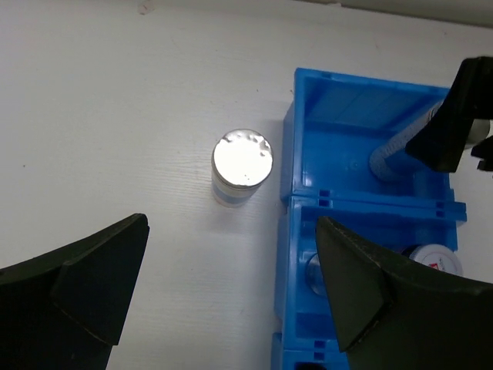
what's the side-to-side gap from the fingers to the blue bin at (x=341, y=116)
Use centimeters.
Probably 15.1 cm right.

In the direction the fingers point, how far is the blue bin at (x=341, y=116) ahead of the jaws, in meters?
0.280 m more.

